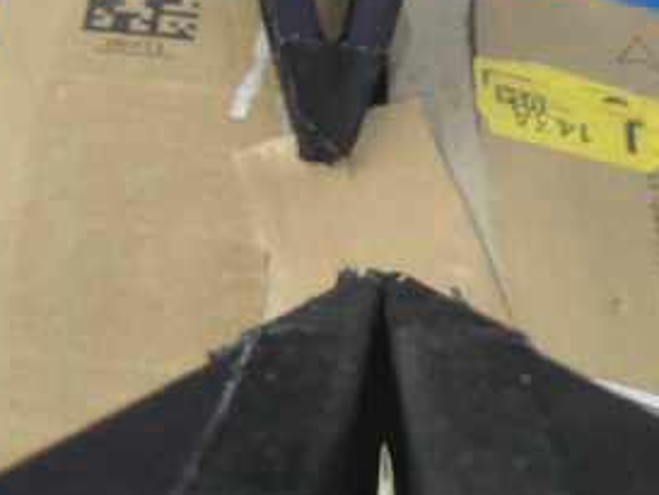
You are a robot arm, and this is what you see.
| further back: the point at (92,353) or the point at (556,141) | the point at (556,141) |
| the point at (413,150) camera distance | 39.4 centimetres |
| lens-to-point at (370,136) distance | 39.5 centimetres |
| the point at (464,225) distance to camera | 37.9 centimetres |
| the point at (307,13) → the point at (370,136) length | 3.5 centimetres |
